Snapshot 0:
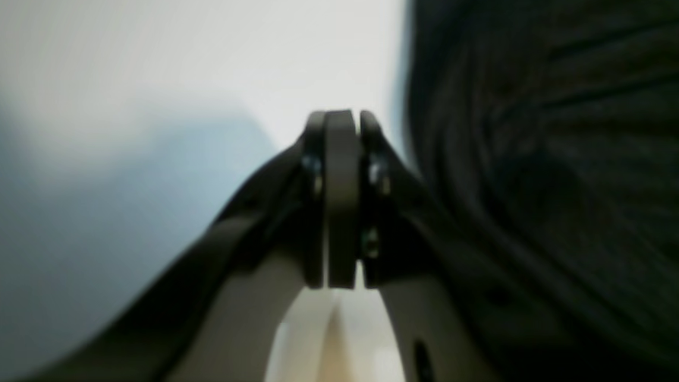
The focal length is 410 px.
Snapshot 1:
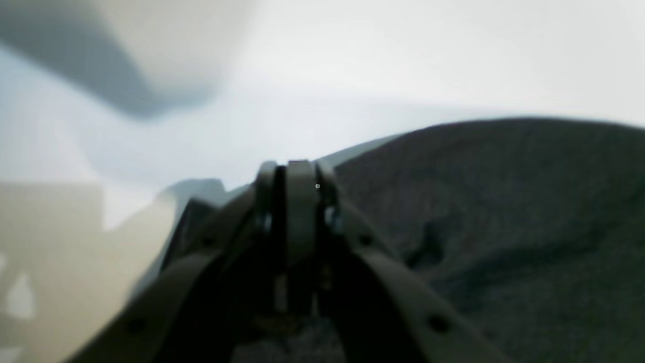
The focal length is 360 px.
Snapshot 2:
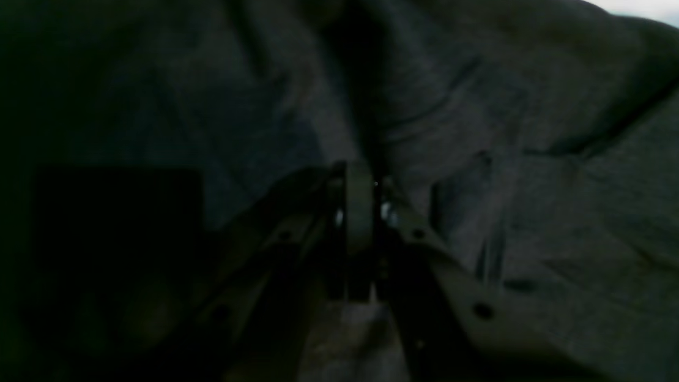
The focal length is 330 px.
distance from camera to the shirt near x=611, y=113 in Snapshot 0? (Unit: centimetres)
15.2
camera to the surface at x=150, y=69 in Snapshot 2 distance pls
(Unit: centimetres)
11.8
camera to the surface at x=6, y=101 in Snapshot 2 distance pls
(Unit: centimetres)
11.0
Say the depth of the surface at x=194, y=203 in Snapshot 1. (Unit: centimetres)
17.2
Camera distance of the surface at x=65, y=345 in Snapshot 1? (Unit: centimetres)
15.8
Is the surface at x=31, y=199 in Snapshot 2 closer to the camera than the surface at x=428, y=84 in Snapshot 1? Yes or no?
yes
